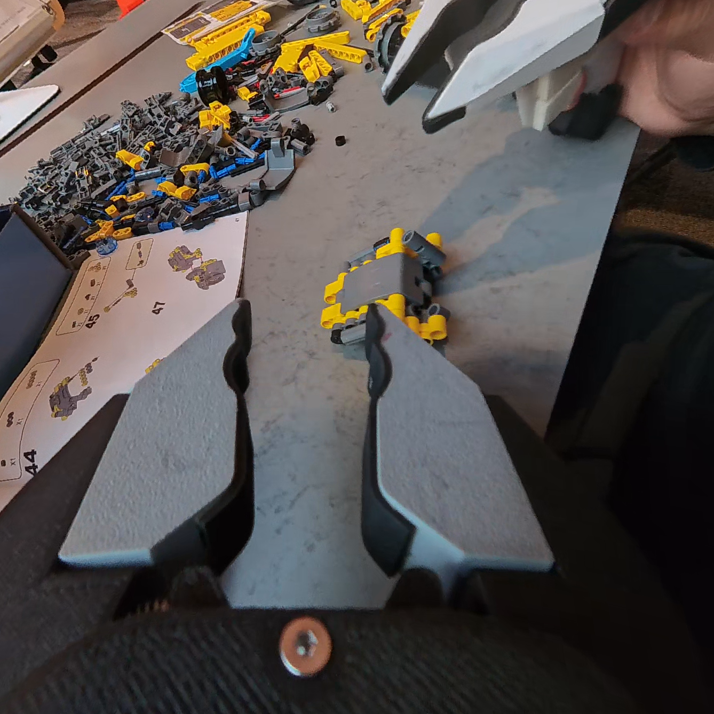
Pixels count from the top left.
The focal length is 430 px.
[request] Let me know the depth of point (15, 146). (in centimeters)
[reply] 43.8 cm
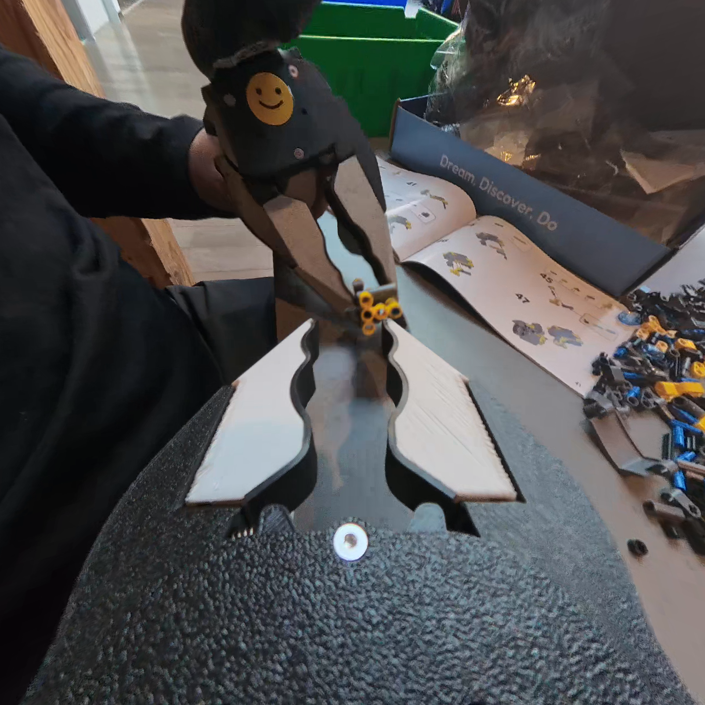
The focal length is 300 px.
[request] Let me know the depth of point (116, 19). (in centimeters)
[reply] 326.4 cm
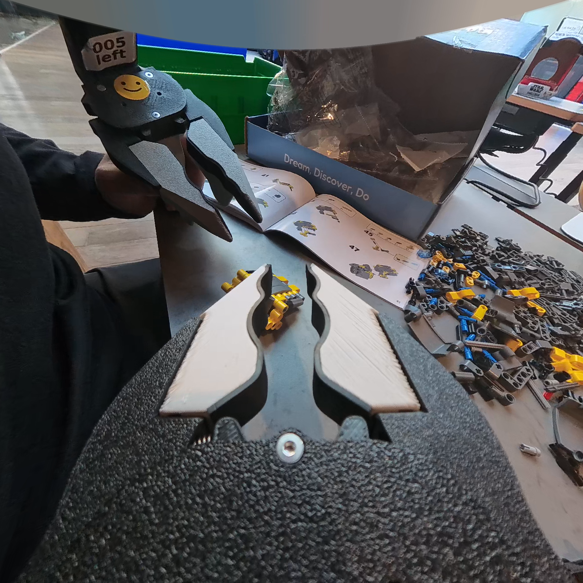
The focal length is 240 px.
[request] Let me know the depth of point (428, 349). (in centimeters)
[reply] 21.4 cm
